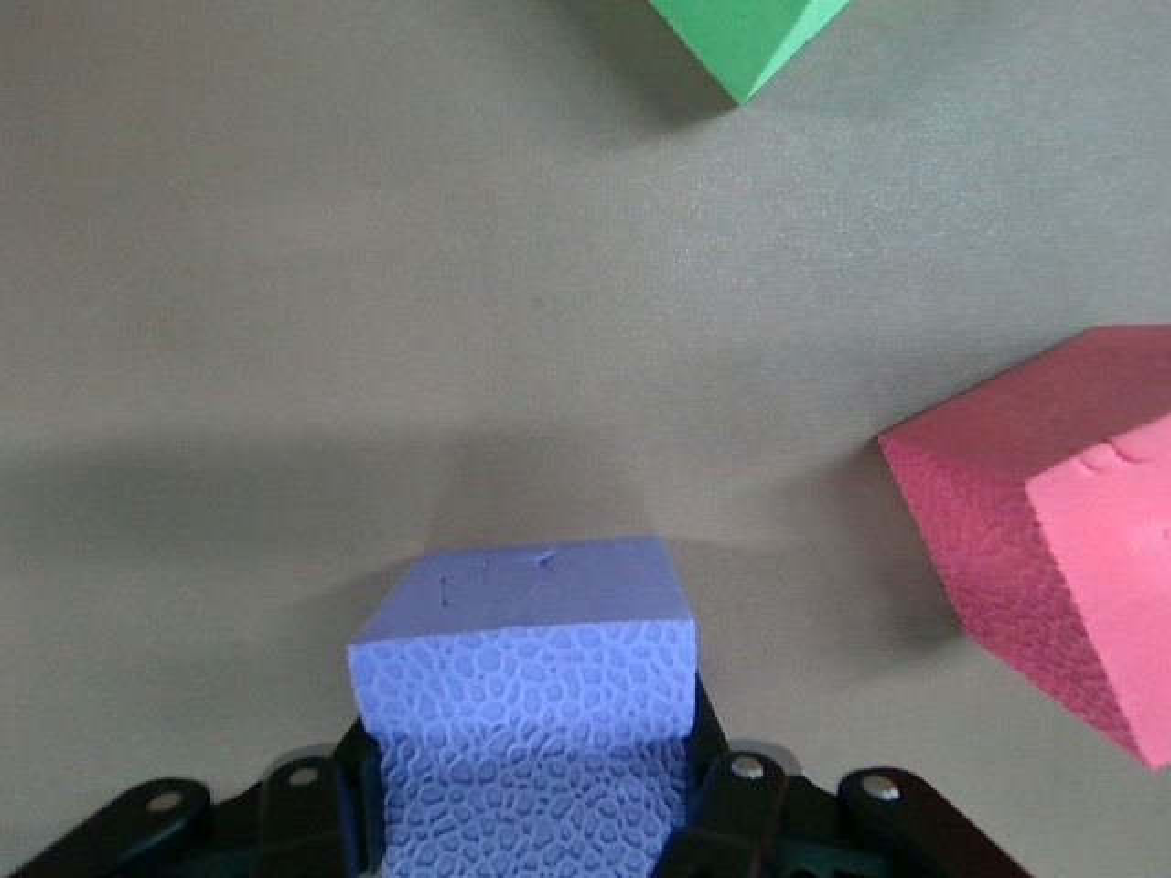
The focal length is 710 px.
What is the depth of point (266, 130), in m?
0.164
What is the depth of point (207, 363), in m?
0.172
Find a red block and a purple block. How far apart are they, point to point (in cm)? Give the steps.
Red block: pixel (1034, 480), depth ≈ 11.9 cm
Purple block: pixel (522, 675), depth ≈ 11.9 cm
Difference in the image plane ≈ 9.3 cm
Depth difference = 11.9 - 11.9 = 0.0 cm
Distance = √(difference in the image plane² + depth difference²) = √(9.3² + 0.0²) = 9.3 cm
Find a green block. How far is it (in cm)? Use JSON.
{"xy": [741, 37], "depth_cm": 14.0}
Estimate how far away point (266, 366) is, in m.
0.172
